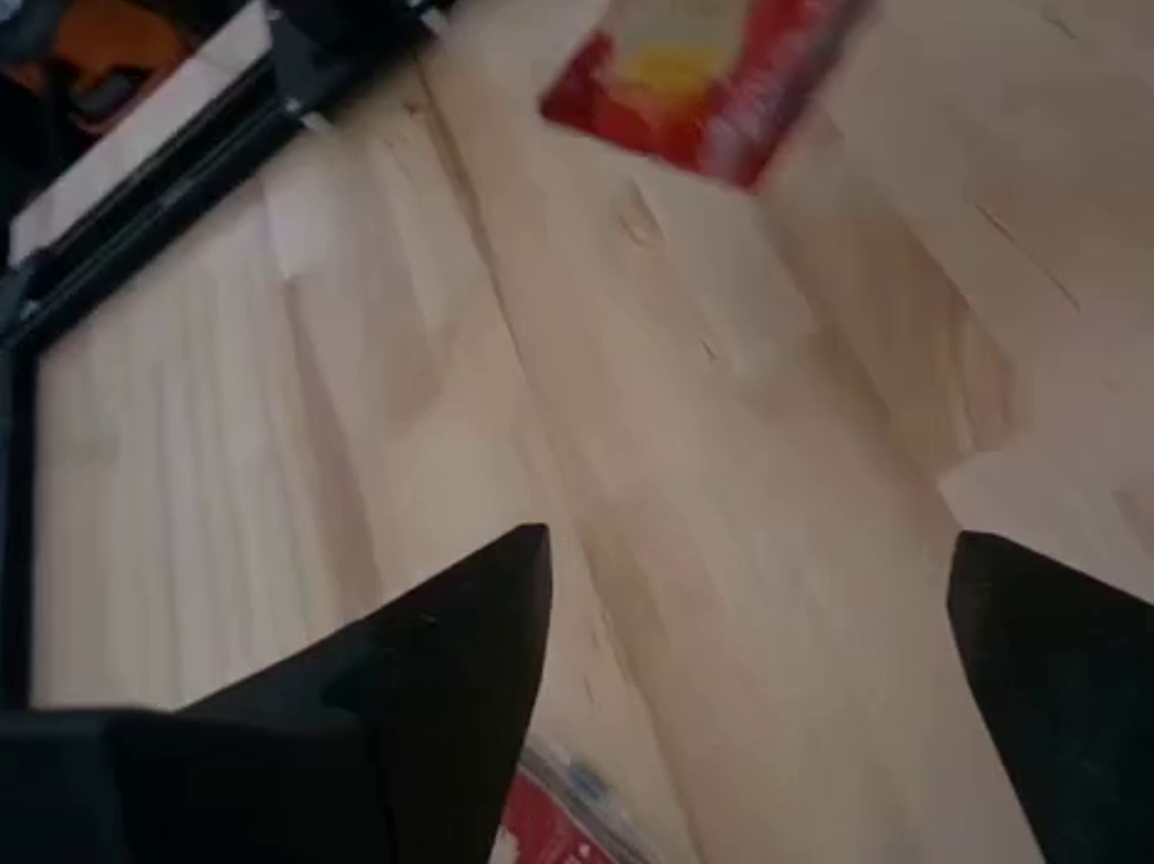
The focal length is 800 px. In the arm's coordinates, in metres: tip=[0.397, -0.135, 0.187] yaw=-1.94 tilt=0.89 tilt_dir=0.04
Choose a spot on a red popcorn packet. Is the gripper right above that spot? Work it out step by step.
Red popcorn packet: pixel (700, 65)
Going straight down, the gripper lands at: (977, 708)
Gap right in the image ≈ -0.032 m
Gap up in the image ≈ 0.166 m
Image right, in the arm's axes = (cos(yaw), sin(yaw)) = (cos(-1.94), sin(-1.94)) = (-0.361, -0.933)
Image up, in the arm's axes = (-sin(yaw), cos(yaw)) = (0.933, -0.361)
Move = gap right * image right + gap up * image up = -0.032 * (-0.361, -0.933) + 0.166 * (0.933, -0.361) = (0.166, -0.030) m
Target = tip + move = (0.397, -0.135) + (0.166, -0.030) = (0.563, -0.165) m
Length of the move = sqrt(0.166^2 + (-0.030)^2) = 0.169 m
Lined up (within 0.02 m)? 0.169 >= 0.02, so no
